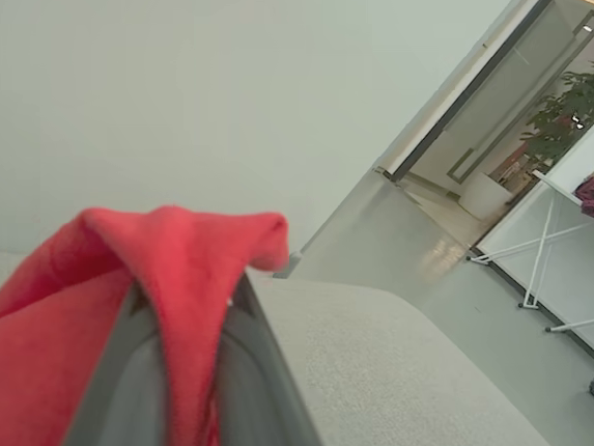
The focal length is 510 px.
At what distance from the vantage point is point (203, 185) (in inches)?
35.45

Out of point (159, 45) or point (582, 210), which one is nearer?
point (159, 45)

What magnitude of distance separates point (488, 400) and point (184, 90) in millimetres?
643

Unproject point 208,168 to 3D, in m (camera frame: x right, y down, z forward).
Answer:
(-0.152, -0.095, 0.882)

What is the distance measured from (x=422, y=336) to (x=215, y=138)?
0.46m

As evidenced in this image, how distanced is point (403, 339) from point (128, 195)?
1.575ft

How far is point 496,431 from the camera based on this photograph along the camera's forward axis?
0.78m

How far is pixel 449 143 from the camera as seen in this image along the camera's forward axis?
4688mm

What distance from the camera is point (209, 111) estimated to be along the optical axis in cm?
78.9

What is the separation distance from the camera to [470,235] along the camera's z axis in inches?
166.74

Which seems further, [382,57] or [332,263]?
[332,263]

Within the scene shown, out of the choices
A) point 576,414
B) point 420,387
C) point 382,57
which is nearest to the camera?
point 420,387

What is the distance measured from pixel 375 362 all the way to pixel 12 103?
0.57 m

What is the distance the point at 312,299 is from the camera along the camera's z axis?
733mm

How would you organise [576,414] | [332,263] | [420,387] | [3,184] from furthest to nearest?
1. [576,414]
2. [332,263]
3. [420,387]
4. [3,184]

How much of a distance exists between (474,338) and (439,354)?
191.5cm

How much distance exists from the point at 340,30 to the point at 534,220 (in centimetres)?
329.0

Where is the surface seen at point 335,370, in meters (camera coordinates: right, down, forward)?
(0.039, 0.164, 0.602)

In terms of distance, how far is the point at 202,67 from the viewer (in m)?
0.72

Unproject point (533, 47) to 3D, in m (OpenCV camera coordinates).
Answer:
(1.774, -1.357, 4.329)

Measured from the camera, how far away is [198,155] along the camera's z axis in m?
0.84

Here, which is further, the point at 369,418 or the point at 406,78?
the point at 406,78

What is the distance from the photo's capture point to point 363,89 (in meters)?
0.98
